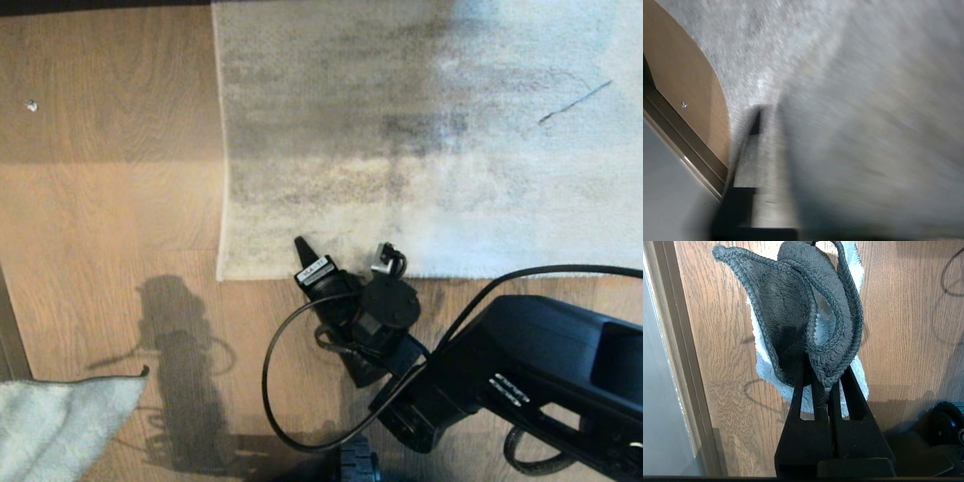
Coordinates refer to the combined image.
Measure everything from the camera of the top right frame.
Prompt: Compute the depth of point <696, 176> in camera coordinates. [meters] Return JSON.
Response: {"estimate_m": 0.536}

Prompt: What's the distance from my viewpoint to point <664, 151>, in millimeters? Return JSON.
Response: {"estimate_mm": 519}

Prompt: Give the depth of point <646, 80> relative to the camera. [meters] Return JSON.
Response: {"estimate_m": 0.539}

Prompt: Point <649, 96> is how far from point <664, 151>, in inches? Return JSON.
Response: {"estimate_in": 5.5}

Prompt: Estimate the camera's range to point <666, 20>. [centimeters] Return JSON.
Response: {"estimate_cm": 27.3}

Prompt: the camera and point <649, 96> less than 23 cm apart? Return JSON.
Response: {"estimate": false}

